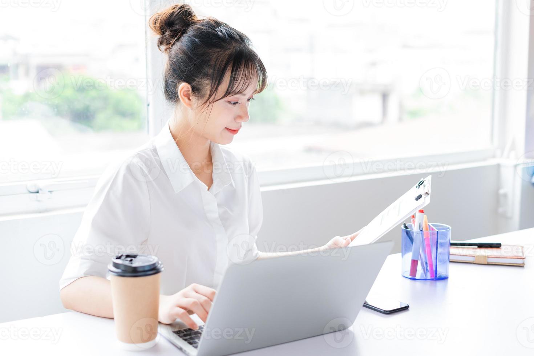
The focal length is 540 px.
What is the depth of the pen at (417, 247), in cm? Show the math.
Opposite edges: (418, 210), (412, 277)
Real size across the line of sight: about 16.3 cm
Size in pixels = sqrt((418 - 412)^2 + (277 - 210)^2) = 67 px
Distance from the camera = focal length * real size / size in pixels = 540 * 16.3 / 67 = 131.4 cm
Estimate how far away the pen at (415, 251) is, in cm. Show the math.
Opposite edges: (411, 224), (414, 279)
Real size across the line of sight: about 13.3 cm
Size in pixels = sqrt((414 - 411)^2 + (279 - 224)^2) = 55 px
Distance from the camera = focal length * real size / size in pixels = 540 * 13.3 / 55 = 130.6 cm
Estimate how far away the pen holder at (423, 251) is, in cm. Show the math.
Opposite edges: (430, 222), (430, 280)
Real size across the line of sight: about 13.9 cm
Size in pixels = 280 - 222 = 58 px
Distance from the camera = focal length * real size / size in pixels = 540 * 13.9 / 58 = 129.4 cm
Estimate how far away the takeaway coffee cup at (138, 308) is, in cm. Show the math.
Opposite edges: (135, 253), (135, 350)
Real size across the line of sight: about 16.0 cm
Size in pixels = 350 - 253 = 97 px
Distance from the camera = focal length * real size / size in pixels = 540 * 16.0 / 97 = 89.1 cm
